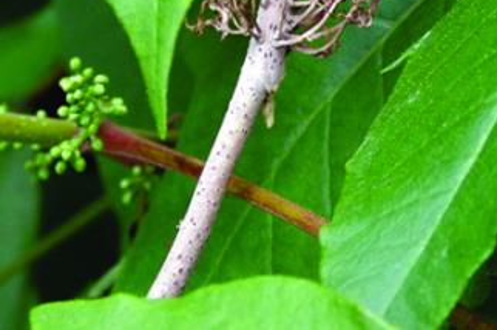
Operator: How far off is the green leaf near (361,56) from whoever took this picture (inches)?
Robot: 12.5in
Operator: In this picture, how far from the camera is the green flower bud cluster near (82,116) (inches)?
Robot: 11.9in
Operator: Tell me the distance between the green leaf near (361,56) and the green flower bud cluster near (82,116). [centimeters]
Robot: 4.4cm
